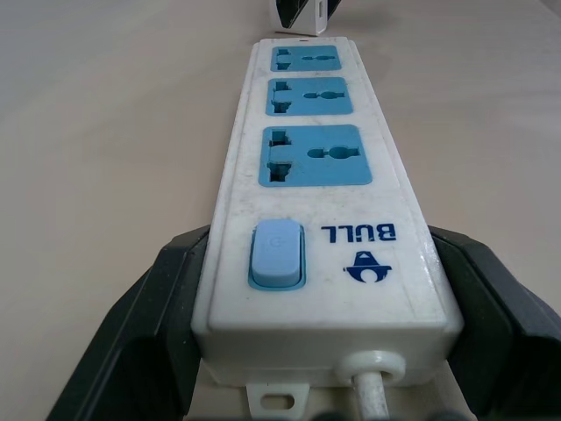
the surface at (x=254, y=117) to the surface at (x=463, y=268) straight line:
87 mm.
the surface at (x=463, y=268) vs the surface at (x=258, y=126) nearer camera:
The surface at (x=463, y=268).
estimated depth of the surface at (x=196, y=247):
81 mm.
foreground pick, the surface at (x=250, y=236) vs the surface at (x=356, y=56):
The surface at (x=250, y=236).
the surface at (x=254, y=117) observed depth:
128 mm.
depth at the surface at (x=266, y=256):
75 mm.
